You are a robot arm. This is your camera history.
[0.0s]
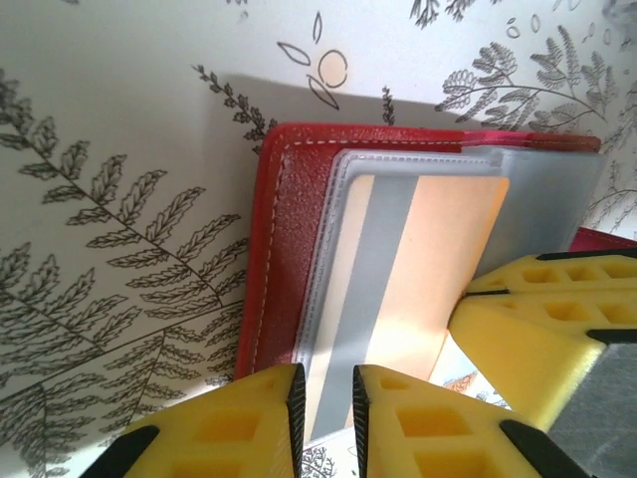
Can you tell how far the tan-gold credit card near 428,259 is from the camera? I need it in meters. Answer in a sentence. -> Judging by eye, the tan-gold credit card near 428,259 is 0.106 metres from the camera.
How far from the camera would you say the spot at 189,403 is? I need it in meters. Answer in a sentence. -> From the viewpoint of this photo, the spot at 189,403 is 0.070 metres away.
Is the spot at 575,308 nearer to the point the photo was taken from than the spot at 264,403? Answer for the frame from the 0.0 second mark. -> No.
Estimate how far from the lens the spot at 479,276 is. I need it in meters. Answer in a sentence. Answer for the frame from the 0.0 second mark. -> The camera is separated from the spot at 479,276 by 0.133 metres.
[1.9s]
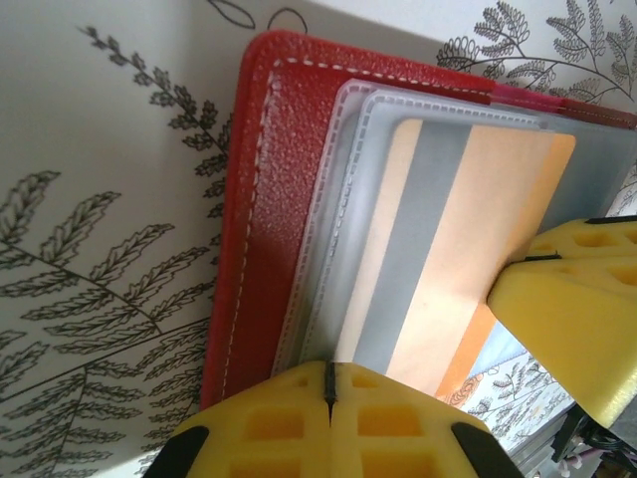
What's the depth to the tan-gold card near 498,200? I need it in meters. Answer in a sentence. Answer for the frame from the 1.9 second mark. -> Judging by eye, the tan-gold card near 498,200 is 0.090 metres from the camera.
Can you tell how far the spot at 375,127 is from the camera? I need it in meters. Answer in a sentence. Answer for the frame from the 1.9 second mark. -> Relative to the camera, the spot at 375,127 sits at a depth of 0.065 metres.
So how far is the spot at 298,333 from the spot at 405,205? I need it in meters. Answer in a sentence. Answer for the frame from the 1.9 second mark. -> In the real scene, the spot at 298,333 and the spot at 405,205 are separated by 0.035 metres, point to point.
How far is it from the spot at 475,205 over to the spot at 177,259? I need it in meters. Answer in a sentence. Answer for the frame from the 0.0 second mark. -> Taking depth into account, the spot at 475,205 and the spot at 177,259 are 0.078 metres apart.
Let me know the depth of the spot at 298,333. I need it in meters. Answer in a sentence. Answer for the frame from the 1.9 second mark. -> The scene depth at the spot at 298,333 is 0.082 metres.
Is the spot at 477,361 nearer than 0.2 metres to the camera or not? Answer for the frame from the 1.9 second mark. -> Yes.
